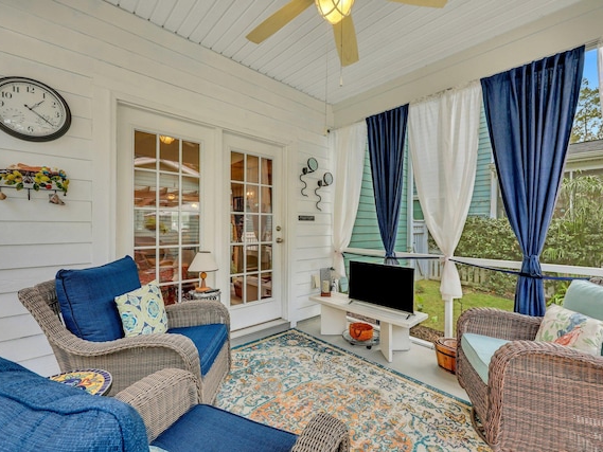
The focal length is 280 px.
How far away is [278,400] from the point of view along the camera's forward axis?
2.01 metres

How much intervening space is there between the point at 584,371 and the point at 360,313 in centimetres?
168

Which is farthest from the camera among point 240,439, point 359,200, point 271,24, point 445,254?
point 359,200

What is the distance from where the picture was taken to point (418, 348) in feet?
9.32

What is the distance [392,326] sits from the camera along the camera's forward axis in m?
2.66

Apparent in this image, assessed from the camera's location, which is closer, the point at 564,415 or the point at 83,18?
the point at 564,415

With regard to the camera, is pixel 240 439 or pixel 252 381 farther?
pixel 252 381

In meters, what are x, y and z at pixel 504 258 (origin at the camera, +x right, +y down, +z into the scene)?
(1.87, 0.30, 2.51)

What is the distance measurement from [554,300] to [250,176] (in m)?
3.17

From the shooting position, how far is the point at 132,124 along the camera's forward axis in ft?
8.15

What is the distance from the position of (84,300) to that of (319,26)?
8.88ft

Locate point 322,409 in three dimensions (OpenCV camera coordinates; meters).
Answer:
(0.15, 1.26, 1.91)

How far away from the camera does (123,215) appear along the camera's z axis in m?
2.44

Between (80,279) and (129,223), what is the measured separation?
940 millimetres

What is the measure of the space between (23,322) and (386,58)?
376 centimetres

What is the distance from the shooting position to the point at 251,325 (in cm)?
327

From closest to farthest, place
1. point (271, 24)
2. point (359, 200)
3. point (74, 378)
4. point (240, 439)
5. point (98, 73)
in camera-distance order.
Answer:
1. point (240, 439)
2. point (74, 378)
3. point (271, 24)
4. point (98, 73)
5. point (359, 200)

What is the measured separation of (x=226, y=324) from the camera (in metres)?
2.15

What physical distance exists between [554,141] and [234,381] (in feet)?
10.3

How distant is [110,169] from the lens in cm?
227

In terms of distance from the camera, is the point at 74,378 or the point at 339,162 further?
the point at 339,162

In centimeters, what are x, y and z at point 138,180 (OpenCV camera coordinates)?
(-146, -41, 254)

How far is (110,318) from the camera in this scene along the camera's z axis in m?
1.69
